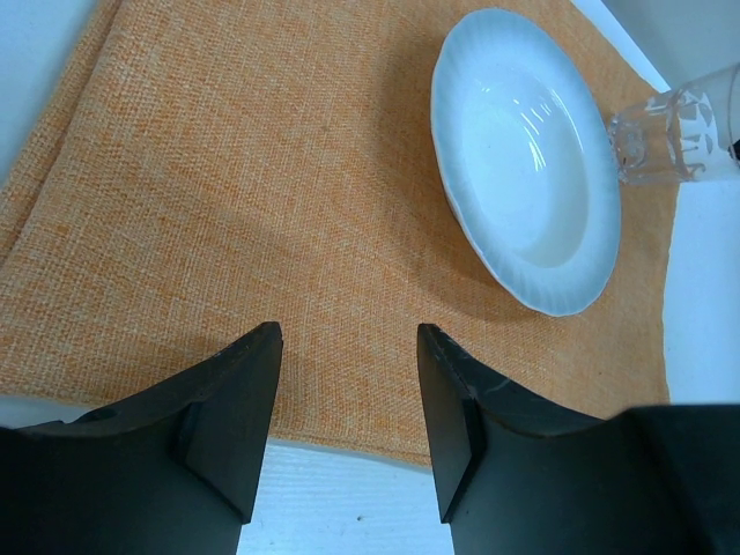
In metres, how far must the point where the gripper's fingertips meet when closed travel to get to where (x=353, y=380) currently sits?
0.06

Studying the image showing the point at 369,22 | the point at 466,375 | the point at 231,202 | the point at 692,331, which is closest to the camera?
the point at 466,375

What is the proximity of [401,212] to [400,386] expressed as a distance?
0.09 meters

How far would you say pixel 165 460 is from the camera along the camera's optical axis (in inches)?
2.59

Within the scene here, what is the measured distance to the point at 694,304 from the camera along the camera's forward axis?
1.630 feet

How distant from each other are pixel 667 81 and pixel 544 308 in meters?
0.48

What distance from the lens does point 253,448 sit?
0.378 ft

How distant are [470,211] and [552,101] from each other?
0.14m

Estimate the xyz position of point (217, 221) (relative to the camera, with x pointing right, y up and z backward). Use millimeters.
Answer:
(-61, 25, -178)

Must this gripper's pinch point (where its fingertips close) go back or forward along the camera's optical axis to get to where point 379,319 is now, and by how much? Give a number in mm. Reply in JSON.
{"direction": "forward", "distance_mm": 70}

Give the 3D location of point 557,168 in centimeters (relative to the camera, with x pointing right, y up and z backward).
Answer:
(12.9, 8.1, -31.3)

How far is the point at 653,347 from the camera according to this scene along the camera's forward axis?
381 mm

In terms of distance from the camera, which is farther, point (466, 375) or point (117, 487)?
point (466, 375)

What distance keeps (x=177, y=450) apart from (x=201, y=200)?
124 mm

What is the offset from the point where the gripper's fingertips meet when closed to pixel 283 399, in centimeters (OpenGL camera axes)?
(-2.9, -2.9, -2.8)

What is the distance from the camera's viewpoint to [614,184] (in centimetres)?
31.6

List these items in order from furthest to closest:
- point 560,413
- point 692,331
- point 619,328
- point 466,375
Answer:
point 692,331
point 619,328
point 466,375
point 560,413

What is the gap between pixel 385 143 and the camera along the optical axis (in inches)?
9.44

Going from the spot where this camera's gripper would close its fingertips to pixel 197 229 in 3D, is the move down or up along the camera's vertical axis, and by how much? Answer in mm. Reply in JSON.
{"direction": "up", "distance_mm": 37}

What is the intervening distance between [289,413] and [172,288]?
0.07 metres

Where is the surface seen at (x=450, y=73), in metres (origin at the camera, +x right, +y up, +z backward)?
(0.039, 0.106, -0.227)

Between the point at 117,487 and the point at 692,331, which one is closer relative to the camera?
the point at 117,487

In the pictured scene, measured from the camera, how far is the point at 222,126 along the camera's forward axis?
0.600ft

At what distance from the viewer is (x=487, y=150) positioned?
0.28m

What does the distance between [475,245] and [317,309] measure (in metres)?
0.08

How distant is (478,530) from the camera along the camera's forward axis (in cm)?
7.9

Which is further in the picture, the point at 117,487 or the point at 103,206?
the point at 103,206
